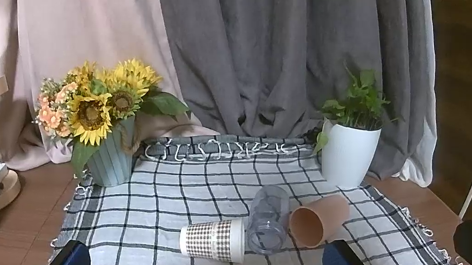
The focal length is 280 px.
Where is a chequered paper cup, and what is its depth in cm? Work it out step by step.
Location: (213, 240)
Endpoints: (179, 240), (244, 240)
Apparent size = 244 - 179 = 65 px
Actual size ≈ 9.9 cm
Distance from the camera = focal length * actual size / apparent size = 280 * 9.9 / 65 = 42.6 cm
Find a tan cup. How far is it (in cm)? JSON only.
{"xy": [317, 224], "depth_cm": 46.2}
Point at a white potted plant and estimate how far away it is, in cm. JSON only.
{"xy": [349, 150], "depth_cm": 56.3}
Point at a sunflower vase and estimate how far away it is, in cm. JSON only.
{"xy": [109, 159], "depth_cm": 59.1}
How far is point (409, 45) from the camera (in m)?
0.503
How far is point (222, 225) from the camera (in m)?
0.414
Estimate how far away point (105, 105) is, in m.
0.464
